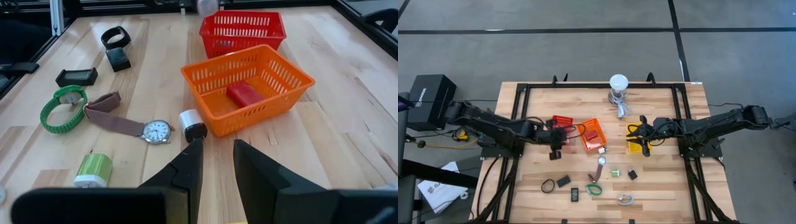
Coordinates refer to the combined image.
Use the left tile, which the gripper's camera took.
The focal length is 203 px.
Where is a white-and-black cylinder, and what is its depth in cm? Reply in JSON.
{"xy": [191, 125], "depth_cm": 26.0}
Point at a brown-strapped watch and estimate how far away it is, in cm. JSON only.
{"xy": [134, 125], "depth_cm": 29.7}
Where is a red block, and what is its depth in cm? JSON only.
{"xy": [245, 95], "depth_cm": 30.9}
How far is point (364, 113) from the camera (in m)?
0.30
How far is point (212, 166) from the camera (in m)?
0.25
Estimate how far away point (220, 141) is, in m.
0.28
